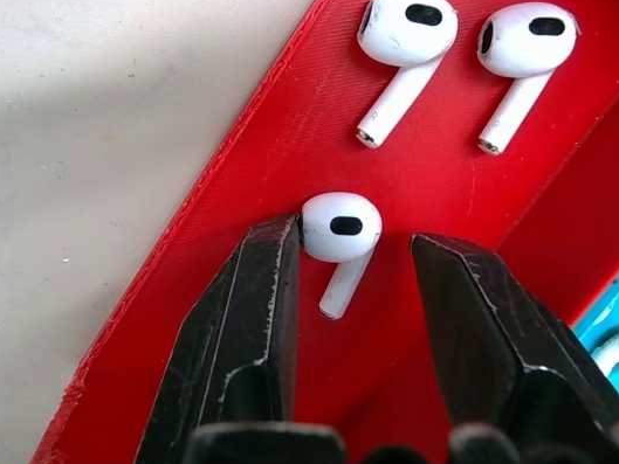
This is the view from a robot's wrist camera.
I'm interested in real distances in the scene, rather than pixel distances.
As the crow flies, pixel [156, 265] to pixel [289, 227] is 3.1 cm.
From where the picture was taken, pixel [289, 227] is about 9.5 cm away.
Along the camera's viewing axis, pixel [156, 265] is 10.2 cm out.
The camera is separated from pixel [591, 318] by 8.4 cm.
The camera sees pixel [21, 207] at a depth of 9.6 cm.
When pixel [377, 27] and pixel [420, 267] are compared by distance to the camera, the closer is pixel [377, 27].
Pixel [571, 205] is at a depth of 10.0 cm.
